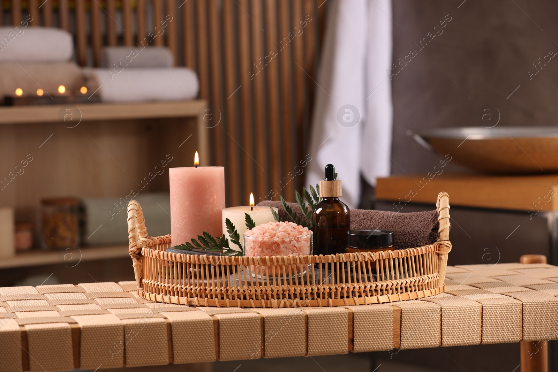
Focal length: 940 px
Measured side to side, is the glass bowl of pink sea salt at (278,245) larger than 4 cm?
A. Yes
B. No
A.
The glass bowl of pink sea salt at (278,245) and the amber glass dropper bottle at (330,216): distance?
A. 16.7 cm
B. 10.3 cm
B.
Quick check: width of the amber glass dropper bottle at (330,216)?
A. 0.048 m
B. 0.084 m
A.
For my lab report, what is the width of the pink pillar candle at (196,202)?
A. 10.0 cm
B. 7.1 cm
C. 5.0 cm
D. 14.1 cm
B.
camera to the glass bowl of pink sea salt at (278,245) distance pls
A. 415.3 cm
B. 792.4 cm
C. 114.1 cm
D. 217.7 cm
C.
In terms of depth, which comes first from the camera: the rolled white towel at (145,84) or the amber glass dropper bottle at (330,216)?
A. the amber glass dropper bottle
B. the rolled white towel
A.
